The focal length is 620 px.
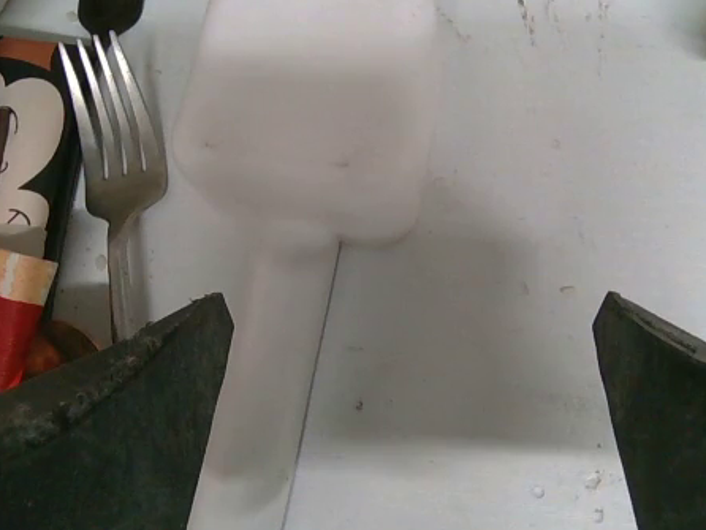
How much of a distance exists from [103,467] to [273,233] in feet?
0.319

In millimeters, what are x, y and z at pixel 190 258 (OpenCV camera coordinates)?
(-50, -2, 194)

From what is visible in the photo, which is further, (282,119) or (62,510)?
(282,119)

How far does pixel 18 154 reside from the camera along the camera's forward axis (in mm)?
194

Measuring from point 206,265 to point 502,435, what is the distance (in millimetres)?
101

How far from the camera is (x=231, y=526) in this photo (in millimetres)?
164

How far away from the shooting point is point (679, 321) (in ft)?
0.555

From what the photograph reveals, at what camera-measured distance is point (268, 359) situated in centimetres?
17.2

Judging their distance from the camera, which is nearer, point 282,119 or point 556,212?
point 282,119

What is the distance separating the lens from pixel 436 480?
170 mm

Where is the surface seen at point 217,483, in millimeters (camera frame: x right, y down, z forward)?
(-36, 57, 166)

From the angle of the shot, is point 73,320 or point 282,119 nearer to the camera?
point 282,119

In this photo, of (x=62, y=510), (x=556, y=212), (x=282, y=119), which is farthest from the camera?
(x=556, y=212)

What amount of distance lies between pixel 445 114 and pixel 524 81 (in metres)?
0.027

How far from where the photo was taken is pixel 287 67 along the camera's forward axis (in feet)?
0.519

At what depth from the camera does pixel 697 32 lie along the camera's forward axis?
18.7 cm

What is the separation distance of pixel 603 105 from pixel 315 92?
0.092 meters

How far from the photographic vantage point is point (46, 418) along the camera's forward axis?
78mm

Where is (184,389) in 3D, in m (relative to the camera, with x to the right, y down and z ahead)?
(-0.032, 0.024, 0.120)

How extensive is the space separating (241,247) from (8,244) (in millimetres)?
68

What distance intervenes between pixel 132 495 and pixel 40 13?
0.189 m

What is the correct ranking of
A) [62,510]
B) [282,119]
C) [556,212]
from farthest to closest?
[556,212], [282,119], [62,510]

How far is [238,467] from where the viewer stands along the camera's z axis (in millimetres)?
167
